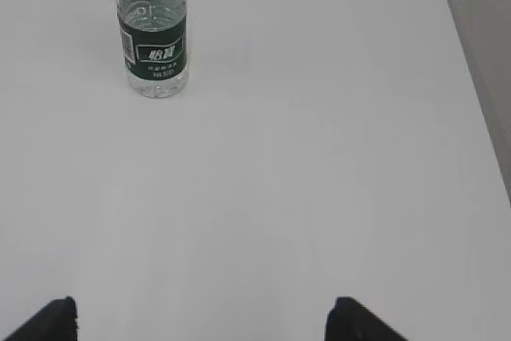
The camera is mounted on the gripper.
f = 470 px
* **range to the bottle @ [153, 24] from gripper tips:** 12.8 inches
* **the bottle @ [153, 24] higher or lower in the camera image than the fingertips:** higher
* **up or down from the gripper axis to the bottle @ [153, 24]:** up
